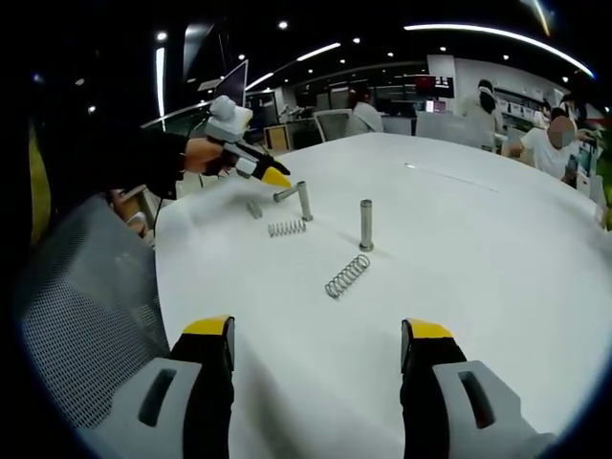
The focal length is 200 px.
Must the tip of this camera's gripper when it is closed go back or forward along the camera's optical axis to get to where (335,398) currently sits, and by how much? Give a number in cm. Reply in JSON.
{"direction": "back", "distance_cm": 2.4}

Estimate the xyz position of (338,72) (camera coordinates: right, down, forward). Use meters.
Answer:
(0.652, -4.385, 4.167)

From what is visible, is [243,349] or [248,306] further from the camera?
[248,306]

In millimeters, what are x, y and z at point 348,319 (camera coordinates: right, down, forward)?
(29, 71, 156)

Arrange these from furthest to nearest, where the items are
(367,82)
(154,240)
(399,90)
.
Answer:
1. (367,82)
2. (399,90)
3. (154,240)

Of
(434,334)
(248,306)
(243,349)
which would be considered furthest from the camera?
(248,306)

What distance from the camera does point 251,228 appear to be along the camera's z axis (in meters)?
0.309

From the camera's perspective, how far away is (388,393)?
97 mm

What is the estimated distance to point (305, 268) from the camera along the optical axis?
0.709ft

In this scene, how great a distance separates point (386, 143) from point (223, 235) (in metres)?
0.753

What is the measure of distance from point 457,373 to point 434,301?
0.408ft

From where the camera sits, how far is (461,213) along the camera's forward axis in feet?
0.846

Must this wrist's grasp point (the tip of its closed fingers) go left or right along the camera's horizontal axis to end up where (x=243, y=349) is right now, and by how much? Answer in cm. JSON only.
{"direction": "left", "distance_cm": 6.3}

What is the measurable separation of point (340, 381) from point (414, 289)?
106 mm

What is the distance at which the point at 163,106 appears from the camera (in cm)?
359.7

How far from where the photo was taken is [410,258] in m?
0.202

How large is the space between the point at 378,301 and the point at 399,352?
0.172 ft

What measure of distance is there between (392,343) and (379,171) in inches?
16.10

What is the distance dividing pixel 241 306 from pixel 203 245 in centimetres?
15.8

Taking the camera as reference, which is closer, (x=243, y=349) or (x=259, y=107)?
(x=243, y=349)

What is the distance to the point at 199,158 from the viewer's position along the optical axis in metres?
0.298

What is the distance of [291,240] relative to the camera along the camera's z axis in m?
0.264

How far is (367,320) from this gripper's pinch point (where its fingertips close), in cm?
4.9

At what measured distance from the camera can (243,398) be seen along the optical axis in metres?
0.104

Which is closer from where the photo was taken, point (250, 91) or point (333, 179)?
point (333, 179)

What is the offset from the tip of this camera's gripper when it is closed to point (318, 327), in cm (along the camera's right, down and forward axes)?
(0.0, 1.5, 2.8)

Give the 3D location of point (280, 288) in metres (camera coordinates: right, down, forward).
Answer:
(-0.033, 0.054, 0.196)
